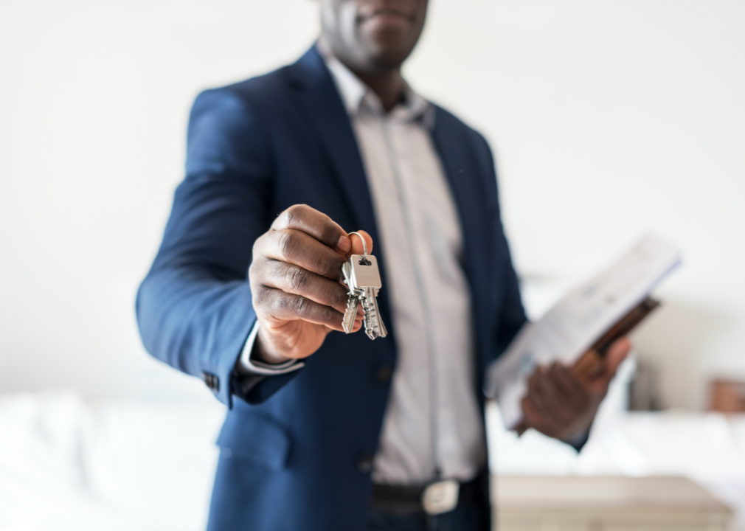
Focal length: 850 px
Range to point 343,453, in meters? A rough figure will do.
Roughly 0.84 m

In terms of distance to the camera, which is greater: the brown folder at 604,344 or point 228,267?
The brown folder at 604,344

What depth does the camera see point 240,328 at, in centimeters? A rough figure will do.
Roughly 62 cm

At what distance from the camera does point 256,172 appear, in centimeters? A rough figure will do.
Roughly 65 cm

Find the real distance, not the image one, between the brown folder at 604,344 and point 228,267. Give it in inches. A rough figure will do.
Roughly 21 in

